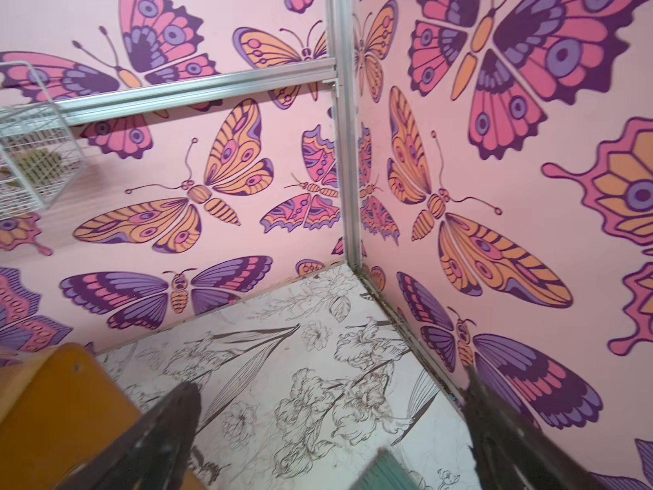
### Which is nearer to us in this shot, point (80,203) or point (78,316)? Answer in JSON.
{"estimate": "point (80,203)"}

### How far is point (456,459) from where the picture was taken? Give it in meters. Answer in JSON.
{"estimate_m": 0.354}

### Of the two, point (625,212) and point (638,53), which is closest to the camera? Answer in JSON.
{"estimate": "point (638,53)"}

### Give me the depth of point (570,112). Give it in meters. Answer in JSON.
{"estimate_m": 0.211}

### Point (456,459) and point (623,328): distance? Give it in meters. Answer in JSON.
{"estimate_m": 0.246}

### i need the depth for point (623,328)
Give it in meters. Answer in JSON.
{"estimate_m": 0.219}

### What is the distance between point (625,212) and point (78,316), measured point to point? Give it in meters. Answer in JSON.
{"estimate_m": 0.791}

